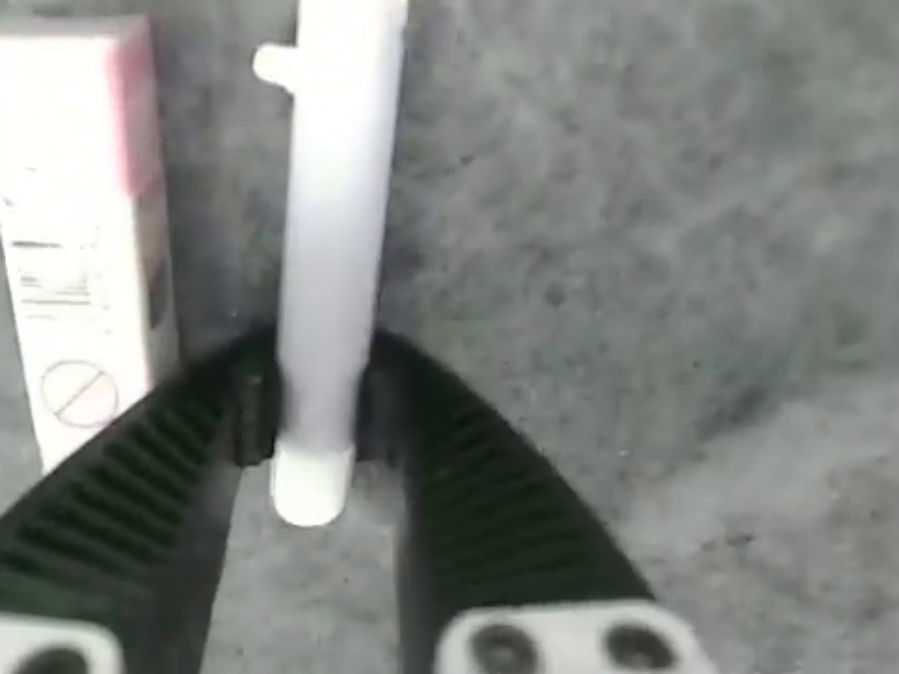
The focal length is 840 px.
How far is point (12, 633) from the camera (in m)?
0.071
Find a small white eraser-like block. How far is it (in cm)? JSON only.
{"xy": [66, 86], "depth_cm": 8.9}
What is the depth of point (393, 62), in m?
0.095
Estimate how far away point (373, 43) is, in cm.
9.2
